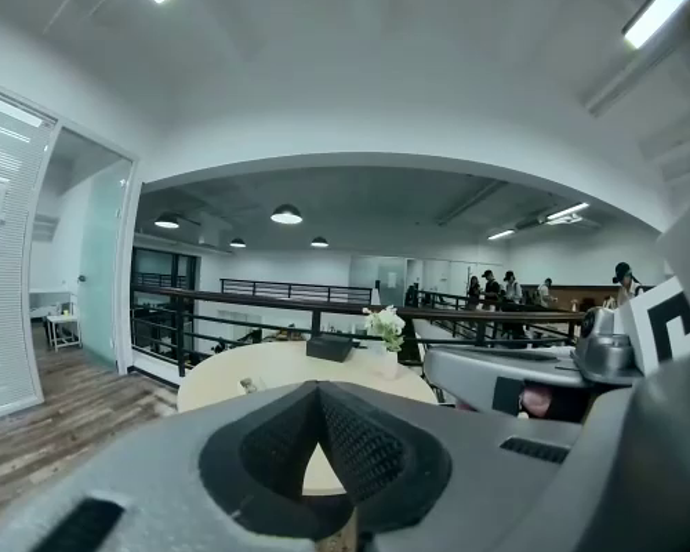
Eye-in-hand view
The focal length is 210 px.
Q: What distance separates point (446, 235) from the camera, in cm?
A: 690.8 centimeters.
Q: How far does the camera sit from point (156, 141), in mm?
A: 1561 millimeters.
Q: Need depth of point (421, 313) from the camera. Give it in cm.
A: 142.2 centimeters.
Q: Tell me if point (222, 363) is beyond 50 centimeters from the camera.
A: Yes.
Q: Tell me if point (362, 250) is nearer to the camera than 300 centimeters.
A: No.
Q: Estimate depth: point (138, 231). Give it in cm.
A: 337.3 centimeters.
